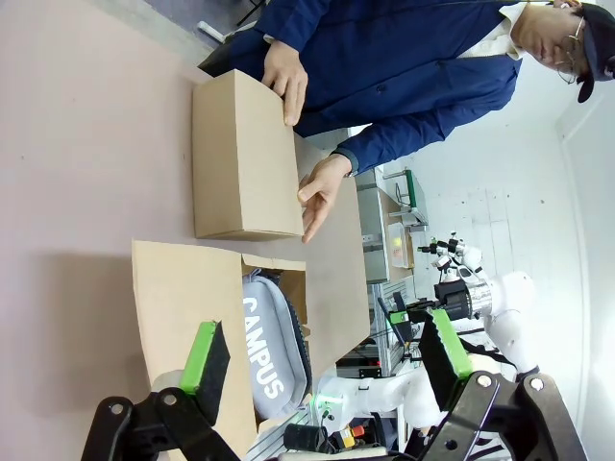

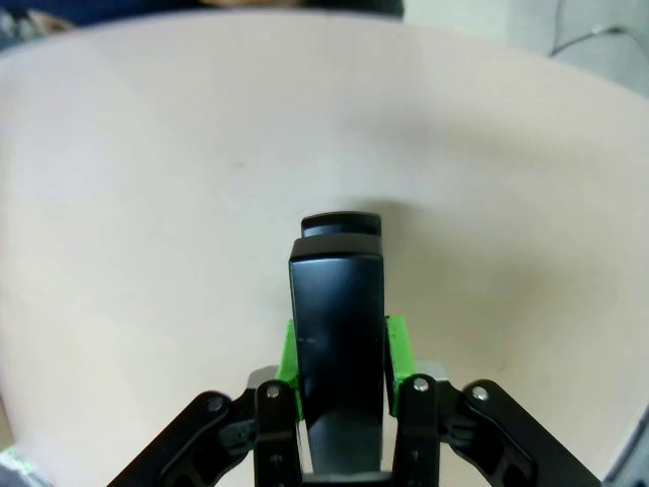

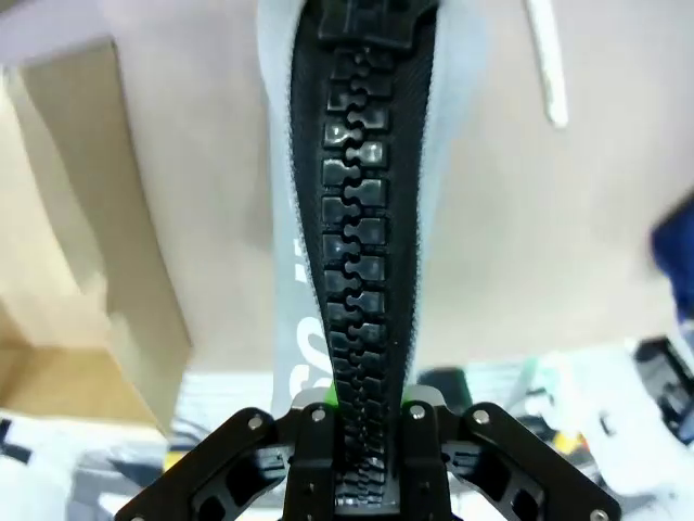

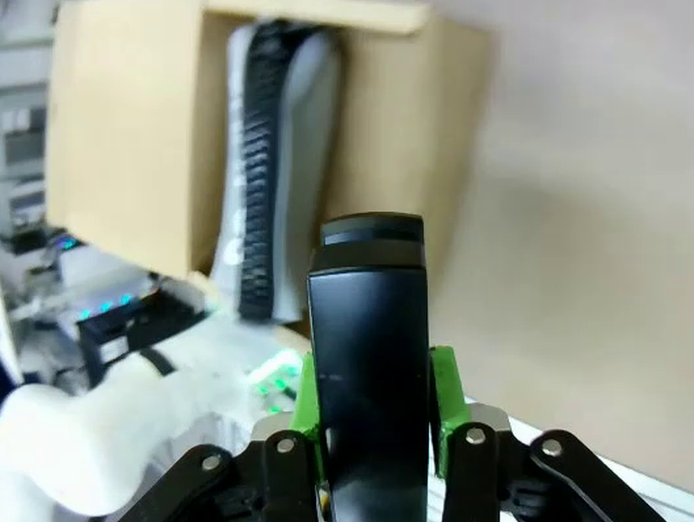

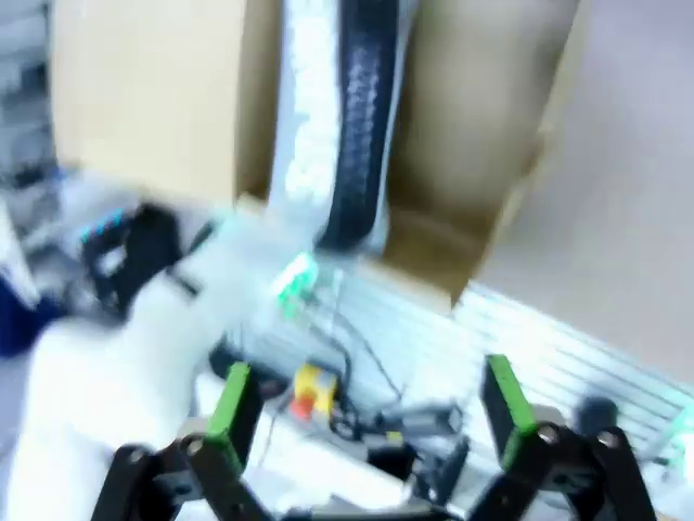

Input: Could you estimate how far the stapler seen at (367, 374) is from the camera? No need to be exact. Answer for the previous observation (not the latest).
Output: 4in
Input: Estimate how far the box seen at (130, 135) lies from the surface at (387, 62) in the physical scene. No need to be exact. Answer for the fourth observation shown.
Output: 9in
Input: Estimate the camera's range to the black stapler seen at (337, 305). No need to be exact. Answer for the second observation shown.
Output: 4in
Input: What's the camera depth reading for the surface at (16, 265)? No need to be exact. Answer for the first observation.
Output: 10in
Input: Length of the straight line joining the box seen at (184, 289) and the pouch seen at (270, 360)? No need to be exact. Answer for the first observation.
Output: 8in
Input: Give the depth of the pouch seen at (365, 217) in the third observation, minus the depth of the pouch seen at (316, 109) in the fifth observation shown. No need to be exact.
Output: -6in
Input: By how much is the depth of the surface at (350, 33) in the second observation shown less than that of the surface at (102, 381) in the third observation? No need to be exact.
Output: 3in
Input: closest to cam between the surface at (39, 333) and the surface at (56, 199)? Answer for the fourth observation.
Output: The surface at (56, 199)
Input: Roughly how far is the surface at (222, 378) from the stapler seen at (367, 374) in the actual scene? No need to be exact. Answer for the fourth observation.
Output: 20in
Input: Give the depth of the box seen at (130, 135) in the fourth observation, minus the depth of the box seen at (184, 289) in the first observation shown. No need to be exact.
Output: 2in
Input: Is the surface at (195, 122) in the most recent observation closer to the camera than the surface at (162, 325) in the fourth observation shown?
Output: Yes
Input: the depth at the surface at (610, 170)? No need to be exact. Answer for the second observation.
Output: 6in
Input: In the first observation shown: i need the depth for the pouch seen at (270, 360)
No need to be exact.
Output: 18in
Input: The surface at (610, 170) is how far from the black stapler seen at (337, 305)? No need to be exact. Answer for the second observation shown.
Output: 7in
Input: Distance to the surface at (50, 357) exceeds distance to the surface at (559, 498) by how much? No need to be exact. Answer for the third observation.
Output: 8in
